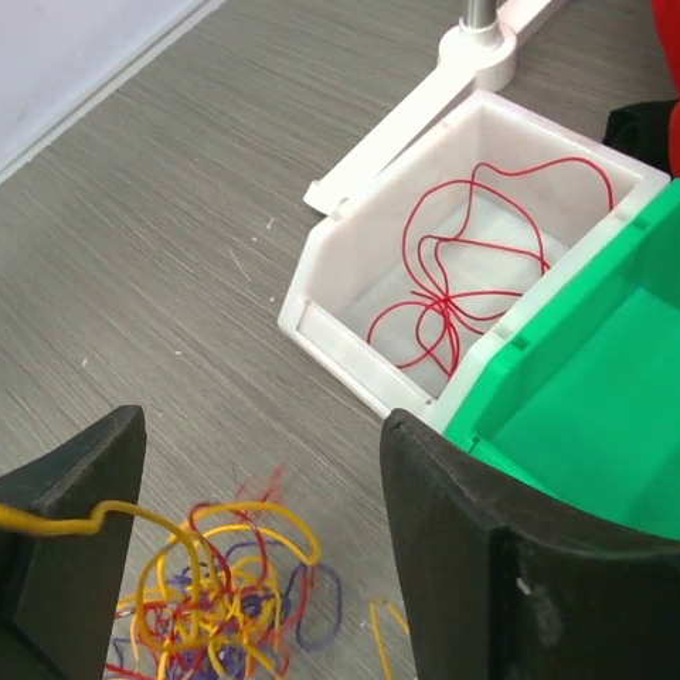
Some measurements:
The estimate for the length of the white plastic bin at column 350, row 282 is 183mm.
The actual distance between the white plastic bin at column 350, row 282 and the green plastic bin at column 672, row 403 is close to 188mm.
The camera sees the white plastic bin at column 350, row 282 at a depth of 380mm.
